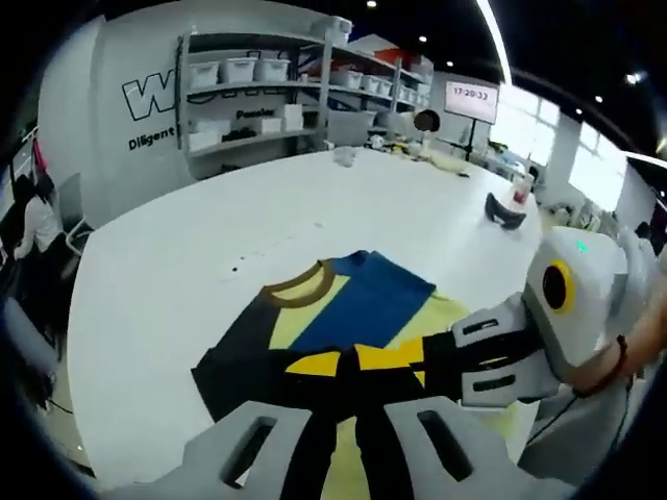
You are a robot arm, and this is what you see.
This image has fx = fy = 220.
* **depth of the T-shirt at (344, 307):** 33.8 cm
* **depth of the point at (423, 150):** 146.7 cm
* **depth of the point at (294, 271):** 39.9 cm
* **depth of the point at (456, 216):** 64.2 cm
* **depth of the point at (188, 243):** 43.9 cm
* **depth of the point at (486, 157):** 237.0 cm
